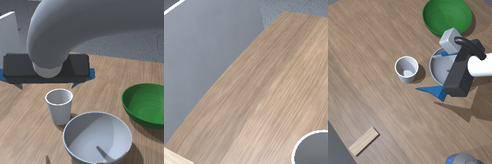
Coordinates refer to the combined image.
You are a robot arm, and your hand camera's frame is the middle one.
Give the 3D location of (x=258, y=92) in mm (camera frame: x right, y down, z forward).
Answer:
(25, 21, 416)

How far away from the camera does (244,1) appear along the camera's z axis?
0.623 metres

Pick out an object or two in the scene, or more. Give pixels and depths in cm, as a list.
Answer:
- block (176, 163): 33.3 cm
- cup (323, 160): 27.1 cm

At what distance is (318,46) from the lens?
18.57 inches

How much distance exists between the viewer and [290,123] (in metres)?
0.346

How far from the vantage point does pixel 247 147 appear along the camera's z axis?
0.338m

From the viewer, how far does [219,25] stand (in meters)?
0.573

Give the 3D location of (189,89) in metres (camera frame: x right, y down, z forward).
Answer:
(-0.150, 0.016, 0.543)

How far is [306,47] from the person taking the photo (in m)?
0.480

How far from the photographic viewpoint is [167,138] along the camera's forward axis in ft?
1.682

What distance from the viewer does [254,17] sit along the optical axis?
69.0 cm

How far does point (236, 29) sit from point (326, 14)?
5.392ft
